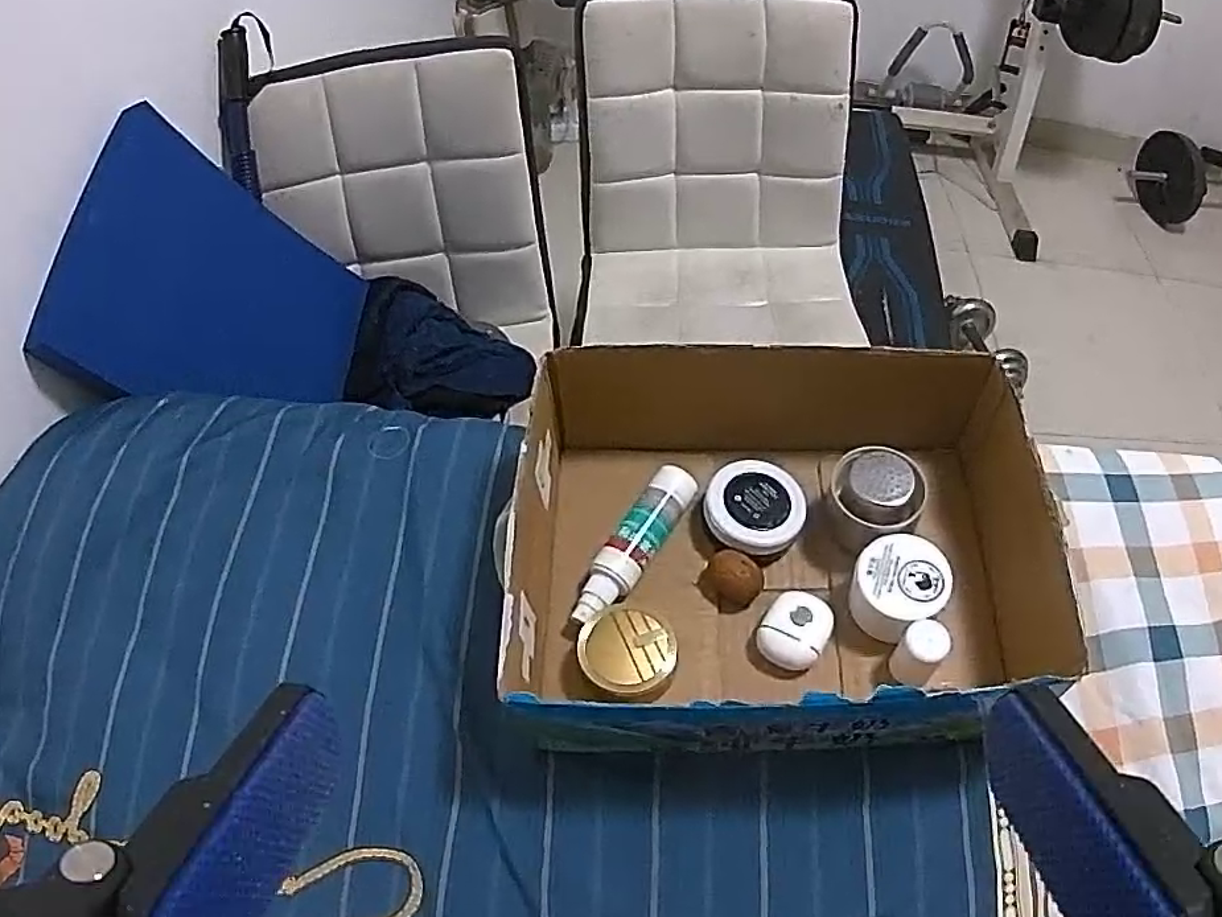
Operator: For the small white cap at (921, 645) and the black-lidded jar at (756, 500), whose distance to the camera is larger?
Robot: black-lidded jar
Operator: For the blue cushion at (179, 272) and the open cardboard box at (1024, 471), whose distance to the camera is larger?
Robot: blue cushion
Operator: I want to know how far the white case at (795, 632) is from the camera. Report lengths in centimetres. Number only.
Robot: 52.3
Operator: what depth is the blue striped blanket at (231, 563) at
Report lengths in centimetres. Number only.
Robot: 55.0
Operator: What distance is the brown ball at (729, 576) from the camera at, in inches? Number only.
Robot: 21.6
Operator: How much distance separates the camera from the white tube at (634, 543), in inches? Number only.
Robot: 21.7
